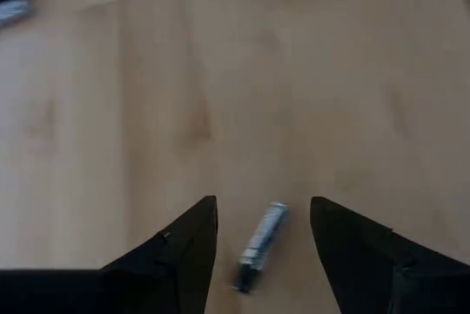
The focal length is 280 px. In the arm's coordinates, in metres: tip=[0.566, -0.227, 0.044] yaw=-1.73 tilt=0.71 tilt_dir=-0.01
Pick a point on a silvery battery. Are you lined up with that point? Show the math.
Silvery battery: at (256, 253)
Going straight down, the gripper lands at: (266, 218)
Error right in the image: about -0.005 m
Error up in the image: about -0.016 m
Image right, in the arm's axes = (cos(yaw), sin(yaw)) = (cos(-1.73), sin(-1.73)) = (-0.159, -0.987)
Image up, in the arm's axes = (-sin(yaw), cos(yaw)) = (0.987, -0.159)
Move = error right * image right + error up * image up = -0.005 * (-0.159, -0.987) + (-0.016) * (0.987, -0.159) = (-0.015, 0.007) m
Target = tip + move = (0.566, -0.227) + (-0.015, 0.007) = (0.551, -0.220) m
Length of the move = sqrt((-0.015)^2 + 0.007^2) = 0.017 m
Lined up (within 0.02 m)? 0.017 < 0.02, so yes
